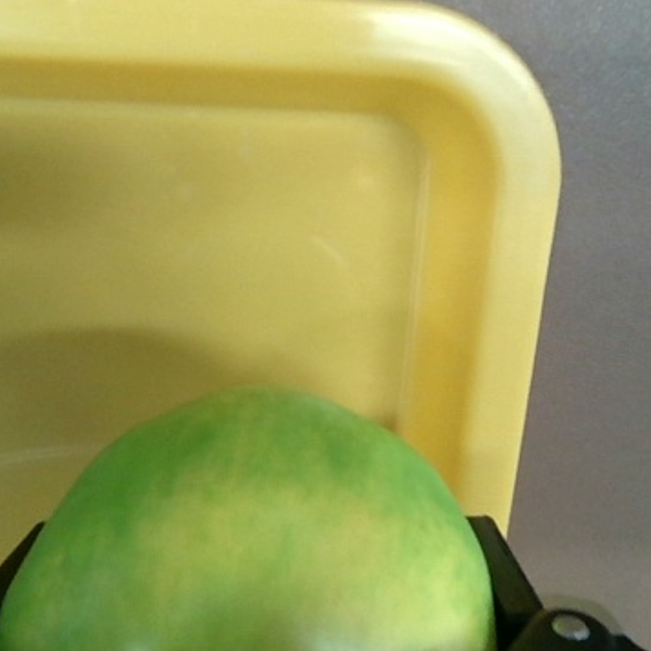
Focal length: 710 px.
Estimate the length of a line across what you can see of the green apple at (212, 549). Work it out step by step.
Actual size ≈ 7.3 cm
Endpoints: (31, 549), (480, 549)
Size in the image = 480 − 31 = 449 px
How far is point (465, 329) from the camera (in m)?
0.158
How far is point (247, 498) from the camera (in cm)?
10.5
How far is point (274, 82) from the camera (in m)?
0.147
